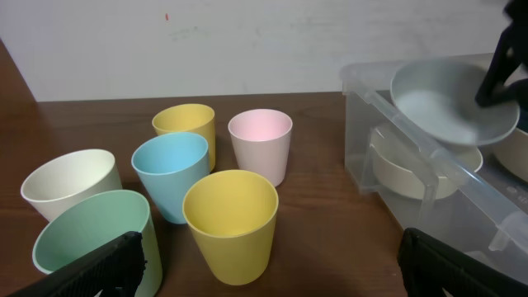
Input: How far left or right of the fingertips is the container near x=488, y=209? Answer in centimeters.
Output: right: 11.8 cm
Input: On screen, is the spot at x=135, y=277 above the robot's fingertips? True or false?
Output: false
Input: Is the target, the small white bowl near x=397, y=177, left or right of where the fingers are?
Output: right
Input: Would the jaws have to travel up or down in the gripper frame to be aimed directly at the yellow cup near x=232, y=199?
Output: down
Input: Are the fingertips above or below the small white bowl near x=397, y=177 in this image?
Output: below
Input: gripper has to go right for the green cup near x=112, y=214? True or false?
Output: false
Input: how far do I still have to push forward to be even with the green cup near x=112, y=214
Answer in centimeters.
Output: 11.3 cm
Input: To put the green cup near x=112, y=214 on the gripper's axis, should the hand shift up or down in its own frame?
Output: down
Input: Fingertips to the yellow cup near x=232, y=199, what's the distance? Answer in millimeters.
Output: 161 mm
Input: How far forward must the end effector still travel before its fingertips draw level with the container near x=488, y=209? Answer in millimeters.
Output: 41 mm
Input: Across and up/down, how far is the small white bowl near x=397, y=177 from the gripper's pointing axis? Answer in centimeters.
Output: right: 13.0 cm, down: 6.9 cm
